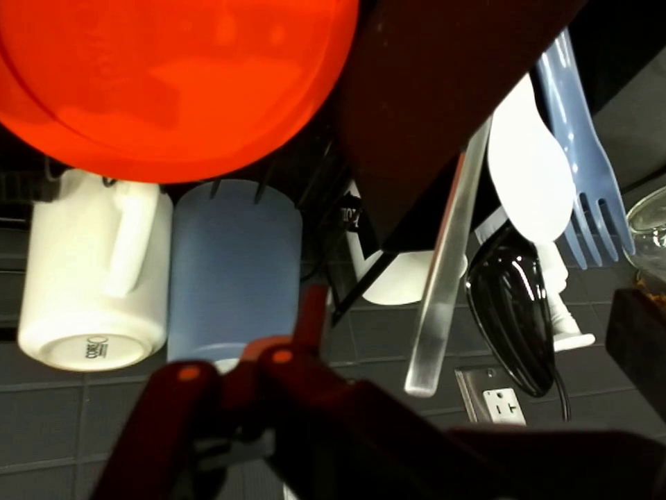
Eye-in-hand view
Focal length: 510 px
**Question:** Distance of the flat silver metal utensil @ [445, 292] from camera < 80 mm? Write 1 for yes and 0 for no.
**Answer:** 0

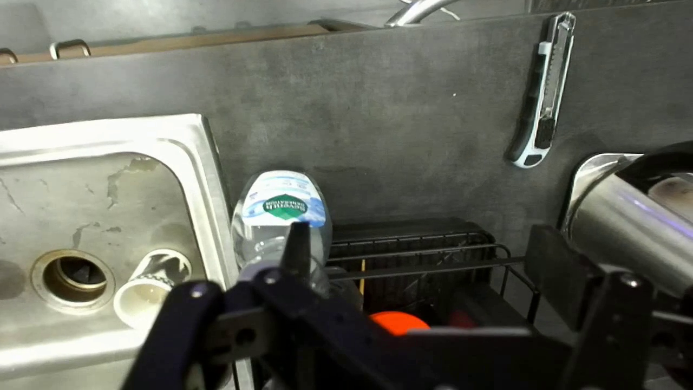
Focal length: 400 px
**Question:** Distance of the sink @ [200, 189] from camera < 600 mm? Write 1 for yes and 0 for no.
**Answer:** 1

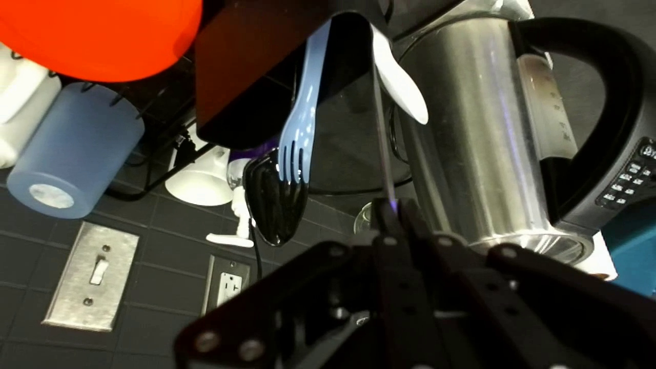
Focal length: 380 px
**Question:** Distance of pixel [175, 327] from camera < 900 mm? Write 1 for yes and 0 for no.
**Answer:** 1

